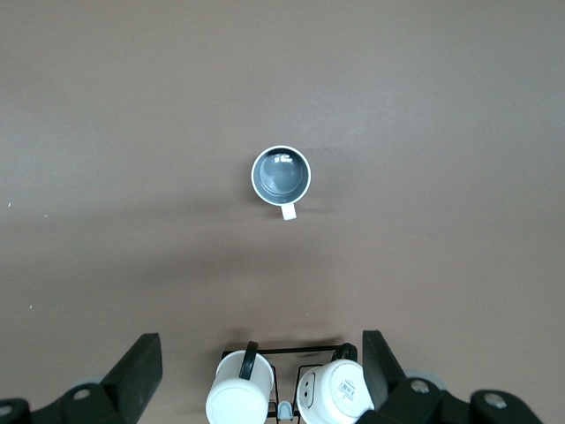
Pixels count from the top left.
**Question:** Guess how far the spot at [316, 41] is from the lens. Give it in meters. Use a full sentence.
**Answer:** The camera sees the spot at [316, 41] at a depth of 0.53 meters.

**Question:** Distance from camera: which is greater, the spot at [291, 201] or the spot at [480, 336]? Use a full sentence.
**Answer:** Looking at the spot at [291, 201] and the spot at [480, 336], the one further back is the spot at [480, 336].

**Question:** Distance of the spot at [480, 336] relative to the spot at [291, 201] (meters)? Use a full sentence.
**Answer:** Between the spot at [291, 201] and the spot at [480, 336], the distance is 0.43 meters.

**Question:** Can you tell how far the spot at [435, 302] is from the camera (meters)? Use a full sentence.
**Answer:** The spot at [435, 302] is at a depth of 0.60 meters.

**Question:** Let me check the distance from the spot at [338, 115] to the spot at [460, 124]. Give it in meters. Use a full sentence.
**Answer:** The straight-line distance between the spot at [338, 115] and the spot at [460, 124] is 0.20 meters.

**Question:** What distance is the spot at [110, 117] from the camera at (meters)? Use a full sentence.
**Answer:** The camera sees the spot at [110, 117] at a depth of 0.56 meters.

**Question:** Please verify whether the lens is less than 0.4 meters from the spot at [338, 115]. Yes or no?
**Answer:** No

